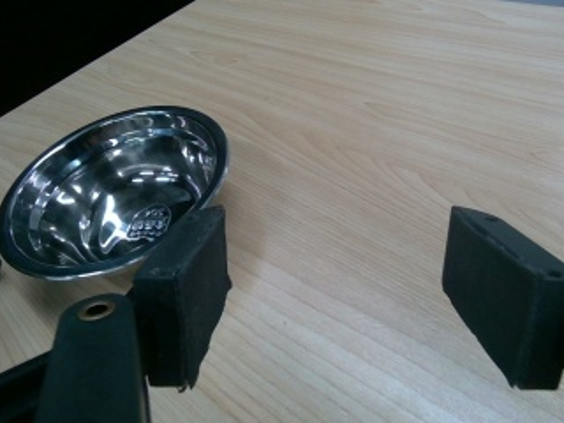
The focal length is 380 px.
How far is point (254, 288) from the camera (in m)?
0.214
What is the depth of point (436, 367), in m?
0.173
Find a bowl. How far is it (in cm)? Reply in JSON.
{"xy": [96, 200], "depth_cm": 25.2}
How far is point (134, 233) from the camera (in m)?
0.247
